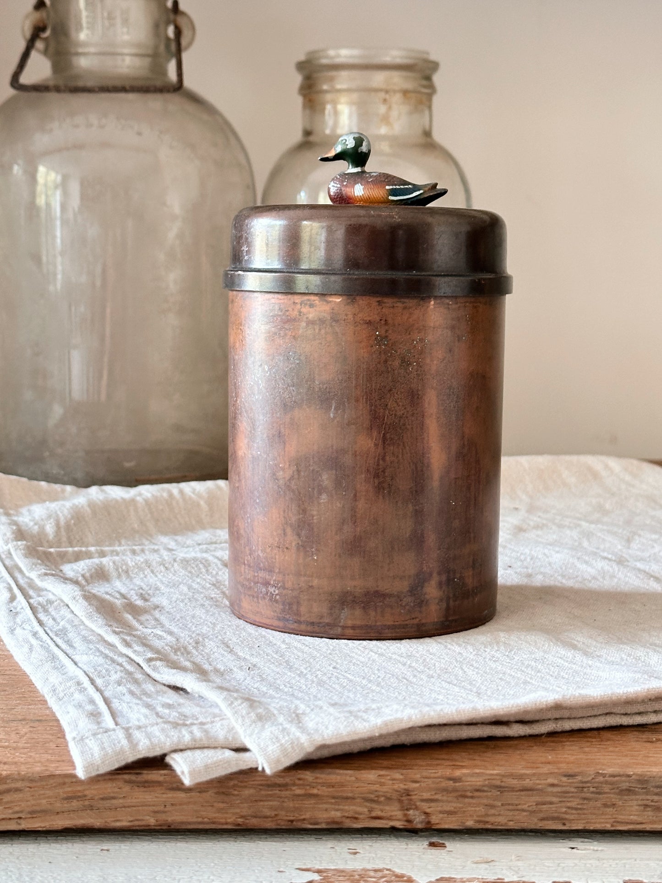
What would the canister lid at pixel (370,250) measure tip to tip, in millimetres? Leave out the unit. 102
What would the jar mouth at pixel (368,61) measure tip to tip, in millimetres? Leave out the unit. 76
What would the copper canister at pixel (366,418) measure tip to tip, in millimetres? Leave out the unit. 164
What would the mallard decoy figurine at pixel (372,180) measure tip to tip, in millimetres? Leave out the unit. 46
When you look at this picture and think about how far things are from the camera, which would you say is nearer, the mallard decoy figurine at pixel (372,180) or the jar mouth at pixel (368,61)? mallard decoy figurine
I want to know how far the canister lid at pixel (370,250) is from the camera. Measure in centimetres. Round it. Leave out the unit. 67
